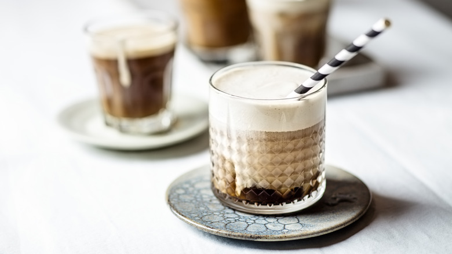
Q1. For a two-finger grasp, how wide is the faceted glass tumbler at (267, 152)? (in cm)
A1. 8.2

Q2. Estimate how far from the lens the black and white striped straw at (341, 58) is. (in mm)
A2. 596

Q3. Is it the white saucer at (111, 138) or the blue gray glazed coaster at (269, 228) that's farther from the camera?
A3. white saucer

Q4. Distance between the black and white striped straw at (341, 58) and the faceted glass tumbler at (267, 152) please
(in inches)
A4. 3.4

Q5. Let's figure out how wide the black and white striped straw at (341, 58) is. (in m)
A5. 0.007

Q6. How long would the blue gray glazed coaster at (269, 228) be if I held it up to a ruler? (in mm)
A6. 139

